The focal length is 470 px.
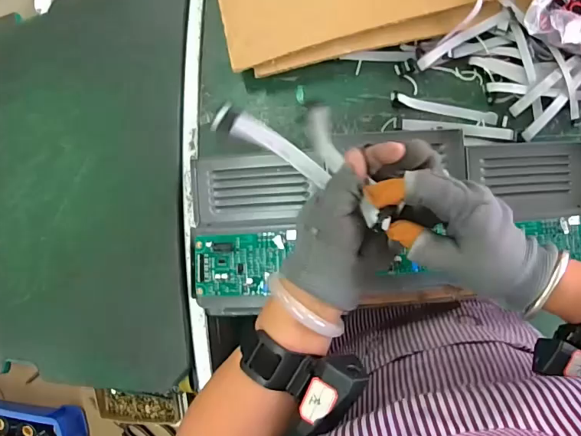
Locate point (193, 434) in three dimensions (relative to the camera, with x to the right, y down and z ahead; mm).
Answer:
(-82, 172, 344)

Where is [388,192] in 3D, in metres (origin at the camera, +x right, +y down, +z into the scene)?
(0.065, -0.017, 0.308)

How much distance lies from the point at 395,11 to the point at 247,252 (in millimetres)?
332

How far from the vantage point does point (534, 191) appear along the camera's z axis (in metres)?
0.480

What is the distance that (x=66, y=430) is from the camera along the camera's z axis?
0.601 meters

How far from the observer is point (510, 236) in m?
0.290

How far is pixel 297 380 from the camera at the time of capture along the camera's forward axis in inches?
13.25

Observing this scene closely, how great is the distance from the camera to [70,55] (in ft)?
2.140

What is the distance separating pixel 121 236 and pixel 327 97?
0.326 metres

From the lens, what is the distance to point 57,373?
2.009 feet

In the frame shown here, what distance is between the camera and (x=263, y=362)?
1.099ft

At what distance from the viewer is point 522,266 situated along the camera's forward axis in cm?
28.3

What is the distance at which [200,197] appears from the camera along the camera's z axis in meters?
0.538

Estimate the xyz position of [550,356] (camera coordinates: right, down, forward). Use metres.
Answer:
(0.188, 0.106, 0.300)

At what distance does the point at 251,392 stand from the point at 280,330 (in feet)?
0.182
